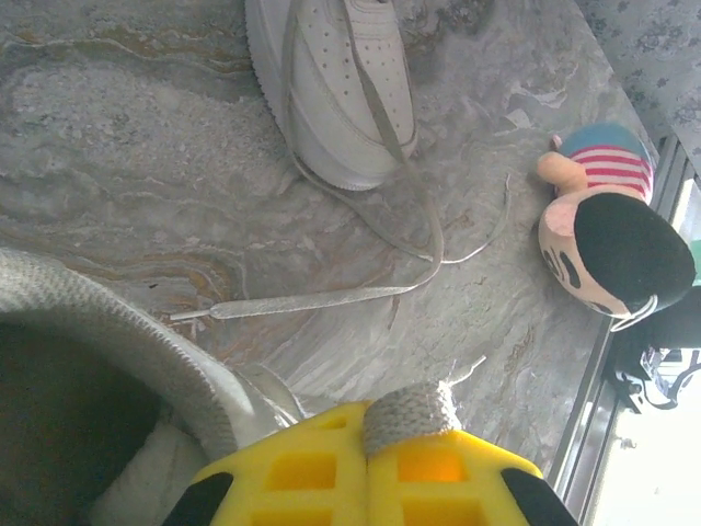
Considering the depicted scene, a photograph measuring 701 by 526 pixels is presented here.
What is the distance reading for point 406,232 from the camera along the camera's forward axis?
0.967ft

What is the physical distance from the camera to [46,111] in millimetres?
189

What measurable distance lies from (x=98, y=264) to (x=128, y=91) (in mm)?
87

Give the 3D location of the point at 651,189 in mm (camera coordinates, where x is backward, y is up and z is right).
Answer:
(-365, 64, 253)

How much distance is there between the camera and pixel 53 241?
0.183 m

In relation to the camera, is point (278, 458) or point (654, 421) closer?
point (278, 458)

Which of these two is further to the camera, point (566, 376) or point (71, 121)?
point (566, 376)

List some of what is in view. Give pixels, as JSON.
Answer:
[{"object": "lace", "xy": [411, 414]}]

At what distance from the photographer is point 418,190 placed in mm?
308

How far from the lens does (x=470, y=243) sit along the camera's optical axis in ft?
1.080

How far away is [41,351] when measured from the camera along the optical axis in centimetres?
15.4

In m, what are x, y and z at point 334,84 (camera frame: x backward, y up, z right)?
(-0.216, 0.090, -0.011)

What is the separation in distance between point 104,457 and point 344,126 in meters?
0.183

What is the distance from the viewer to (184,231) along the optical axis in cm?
21.4

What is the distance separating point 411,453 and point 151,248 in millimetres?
176

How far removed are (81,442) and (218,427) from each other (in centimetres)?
8.9

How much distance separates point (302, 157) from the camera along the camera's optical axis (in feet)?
0.816

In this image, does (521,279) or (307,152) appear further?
(521,279)
